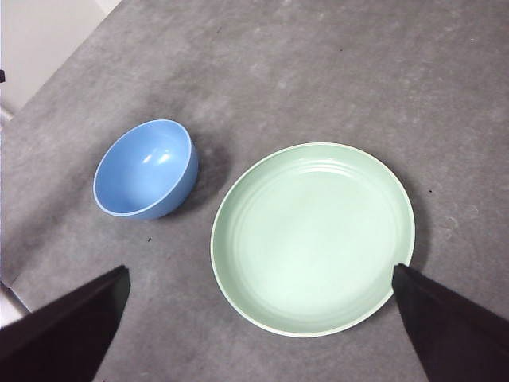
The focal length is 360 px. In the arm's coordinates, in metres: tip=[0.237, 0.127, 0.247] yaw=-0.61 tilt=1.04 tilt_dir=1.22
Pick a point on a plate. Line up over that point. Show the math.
Plate: at (312, 237)
Spot straight below the gripper: (365, 375)
Gap right in the picture: about -0.031 m
Gap up in the picture: about 0.125 m
Picture right, in the arm's axes = (cos(yaw), sin(yaw)) = (cos(-0.61), sin(-0.61)) = (0.820, -0.573)
Picture up, in the arm's axes = (-sin(yaw), cos(yaw)) = (0.573, 0.820)
Move = gap right * picture right + gap up * picture up = -0.031 * (0.820, -0.573) + 0.125 * (0.573, 0.820) = (0.046, 0.120) m
Goal = tip + move = (0.237, 0.127) + (0.046, 0.120) = (0.283, 0.247) m
Distance to move = sqrt(0.046^2 + 0.120^2) = 0.129 m
Lined up before the move (within 0.02 m)? 0.129 >= 0.02, so no
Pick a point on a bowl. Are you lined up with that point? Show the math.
Bowl: at (147, 169)
Spot straight below the gripper: (365, 375)
Gap right in the picture: about -0.247 m
Gap up in the picture: about 0.257 m
Picture right, in the arm's axes = (cos(yaw), sin(yaw)) = (cos(-0.61), sin(-0.61)) = (0.820, -0.573)
Picture up, in the arm's axes = (-sin(yaw), cos(yaw)) = (0.573, 0.820)
Move = gap right * picture right + gap up * picture up = -0.247 * (0.820, -0.573) + 0.257 * (0.573, 0.820) = (-0.055, 0.352) m
Goal = tip + move = (0.237, 0.127) + (-0.055, 0.352) = (0.182, 0.479) m
Distance to move = sqrt((-0.055)^2 + 0.352^2) = 0.356 m
Lined up (within 0.02 m)? 0.356 >= 0.02, so no
